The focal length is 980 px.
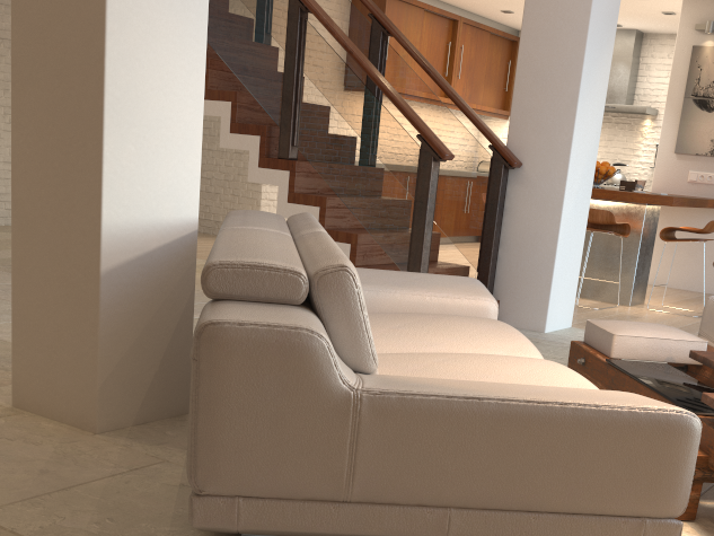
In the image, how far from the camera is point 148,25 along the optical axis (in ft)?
10.8

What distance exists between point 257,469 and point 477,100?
11661 mm

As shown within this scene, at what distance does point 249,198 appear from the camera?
10.6 meters

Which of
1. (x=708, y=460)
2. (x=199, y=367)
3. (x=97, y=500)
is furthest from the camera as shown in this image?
(x=708, y=460)

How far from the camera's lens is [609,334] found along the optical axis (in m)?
3.97

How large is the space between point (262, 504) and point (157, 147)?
167 cm

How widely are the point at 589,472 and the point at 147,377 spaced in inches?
72.5

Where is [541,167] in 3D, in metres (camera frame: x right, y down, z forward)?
(1.17, -0.62, 6.36)

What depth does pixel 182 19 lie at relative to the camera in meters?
3.41

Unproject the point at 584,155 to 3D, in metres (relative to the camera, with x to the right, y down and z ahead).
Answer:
(1.45, -0.70, 6.43)

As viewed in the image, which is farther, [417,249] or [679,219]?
[679,219]

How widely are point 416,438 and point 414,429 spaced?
2 centimetres

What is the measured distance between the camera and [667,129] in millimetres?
10085

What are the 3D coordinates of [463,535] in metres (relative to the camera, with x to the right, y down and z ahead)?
(0.23, 0.58, 2.09)

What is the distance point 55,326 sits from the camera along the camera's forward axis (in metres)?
3.37

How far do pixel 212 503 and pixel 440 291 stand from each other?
216 centimetres

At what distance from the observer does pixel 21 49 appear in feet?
11.1

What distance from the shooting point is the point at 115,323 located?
3.30 m

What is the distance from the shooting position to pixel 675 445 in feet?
6.92

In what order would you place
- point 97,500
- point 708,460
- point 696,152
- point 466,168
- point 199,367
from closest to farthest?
point 199,367
point 97,500
point 708,460
point 466,168
point 696,152

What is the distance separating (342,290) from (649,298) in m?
7.19

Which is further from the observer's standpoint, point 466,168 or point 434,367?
point 466,168

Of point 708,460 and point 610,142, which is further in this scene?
point 610,142
